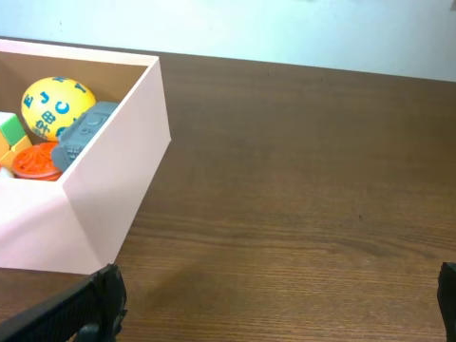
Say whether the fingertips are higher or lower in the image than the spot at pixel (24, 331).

The fingertips are higher in the image.

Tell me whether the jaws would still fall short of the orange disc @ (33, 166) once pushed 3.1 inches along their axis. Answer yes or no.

yes

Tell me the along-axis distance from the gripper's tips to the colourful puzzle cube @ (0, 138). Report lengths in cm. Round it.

Looks like 20 centimeters.

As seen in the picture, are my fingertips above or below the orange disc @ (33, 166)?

The fingertips appear below the orange disc @ (33, 166) in the picture.

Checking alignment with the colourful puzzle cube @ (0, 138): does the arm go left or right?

Confirmed: left.

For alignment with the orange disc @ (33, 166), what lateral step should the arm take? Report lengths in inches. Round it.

My estimate is 9 inches left.

